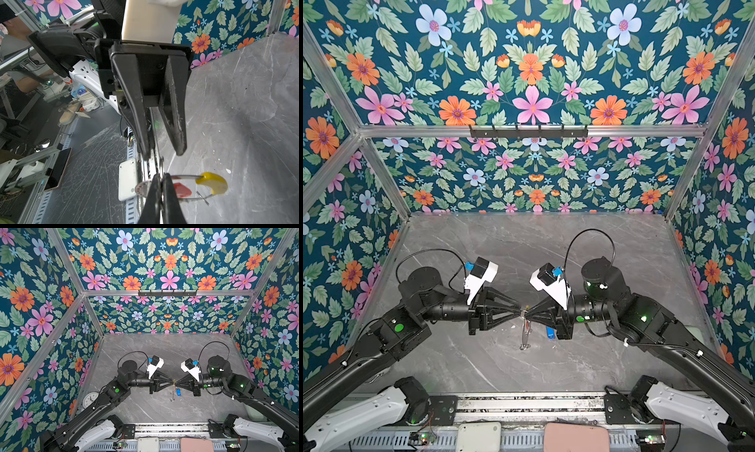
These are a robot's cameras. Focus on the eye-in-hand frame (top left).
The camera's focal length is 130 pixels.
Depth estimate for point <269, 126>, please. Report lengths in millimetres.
Point <269, 126> sits about 351 millimetres away.
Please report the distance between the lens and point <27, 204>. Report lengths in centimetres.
It's roughly 57.4 centimetres from the lens.
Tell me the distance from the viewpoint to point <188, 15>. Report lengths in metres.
It's about 0.555 metres away.
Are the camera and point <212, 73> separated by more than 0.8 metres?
Nope
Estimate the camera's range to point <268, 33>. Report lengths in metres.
It's about 0.616 metres away.
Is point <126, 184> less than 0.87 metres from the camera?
Yep
